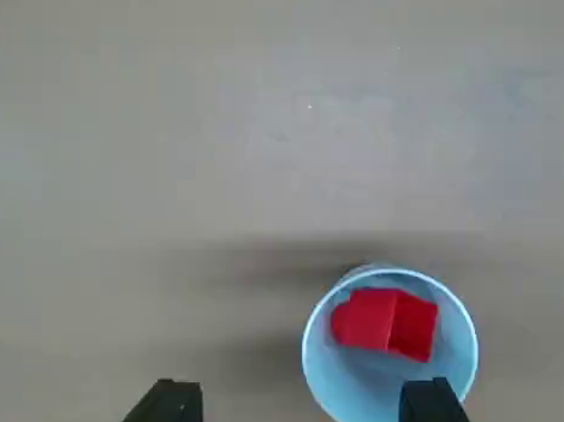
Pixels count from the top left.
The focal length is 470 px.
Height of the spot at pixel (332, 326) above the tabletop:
21 millimetres
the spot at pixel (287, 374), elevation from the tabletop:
0 millimetres
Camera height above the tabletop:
277 millimetres
